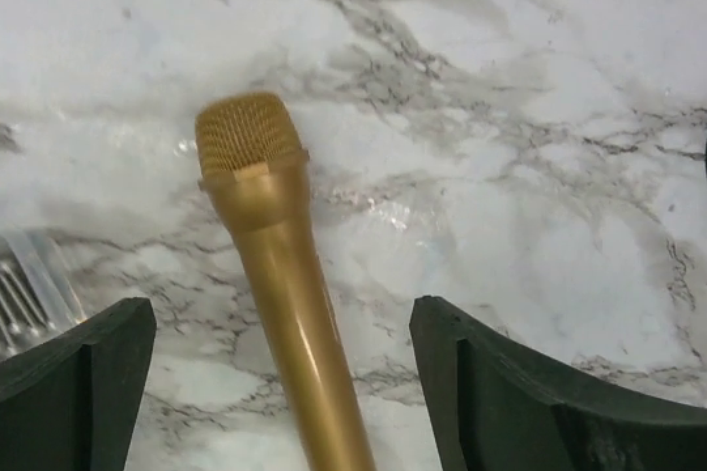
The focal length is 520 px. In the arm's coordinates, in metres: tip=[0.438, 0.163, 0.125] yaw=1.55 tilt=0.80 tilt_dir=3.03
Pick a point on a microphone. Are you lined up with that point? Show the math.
Microphone: at (251, 153)
Spot straight below the gripper: (274, 275)
Offset right in the image: about -0.008 m
Offset up in the image: about 0.051 m
Image right, in the arm's axes = (cos(yaw), sin(yaw)) = (cos(1.55), sin(1.55)) = (0.021, 1.000)
Image up, in the arm's axes = (-sin(yaw), cos(yaw)) = (-1.000, 0.021)
Move = offset right * image right + offset up * image up = -0.008 * (0.021, 1.000) + 0.051 * (-1.000, 0.021) = (-0.051, -0.007) m
Target = tip + move = (0.438, 0.163) + (-0.051, -0.007) = (0.387, 0.156) m
Length of the move = sqrt((-0.051)^2 + (-0.007)^2) = 0.051 m
Lined up (within 0.02 m)? 0.051 >= 0.02, so no
